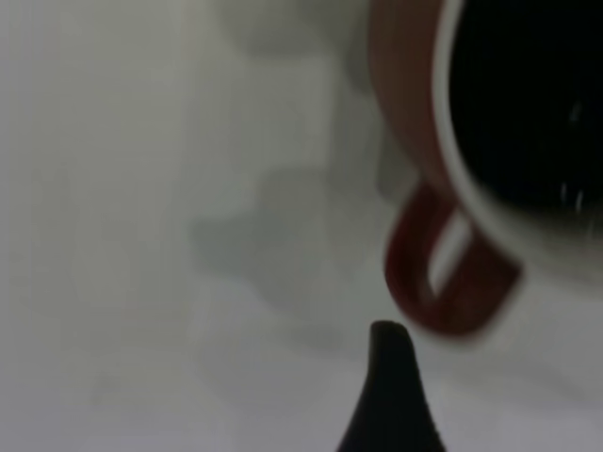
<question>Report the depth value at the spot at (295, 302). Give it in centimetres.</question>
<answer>Roughly 23.9 cm from the viewpoint.</answer>
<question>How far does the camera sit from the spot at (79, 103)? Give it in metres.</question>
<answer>That's 0.210 m.</answer>
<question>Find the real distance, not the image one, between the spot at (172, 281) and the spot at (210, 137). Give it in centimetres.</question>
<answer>The distance is about 6.4 cm.</answer>
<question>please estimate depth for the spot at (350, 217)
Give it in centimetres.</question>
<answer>Depth: 22.3 cm.</answer>
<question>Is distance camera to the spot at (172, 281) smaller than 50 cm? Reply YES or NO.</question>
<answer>YES</answer>
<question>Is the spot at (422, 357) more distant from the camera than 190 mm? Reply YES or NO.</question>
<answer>YES</answer>
